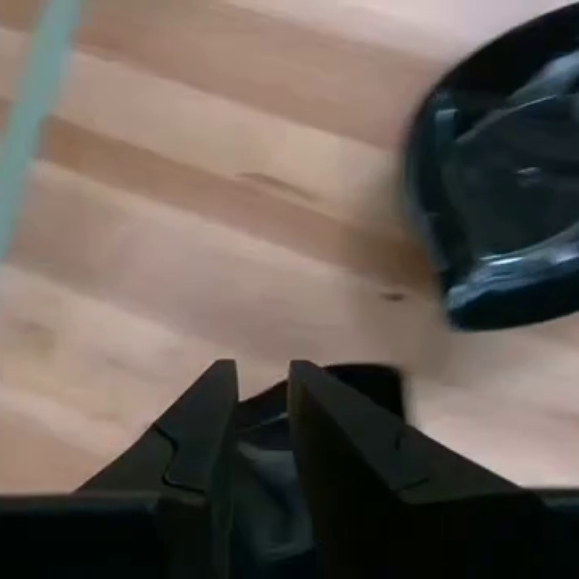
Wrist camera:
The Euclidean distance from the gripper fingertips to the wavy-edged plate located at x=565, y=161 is 12.9 cm.
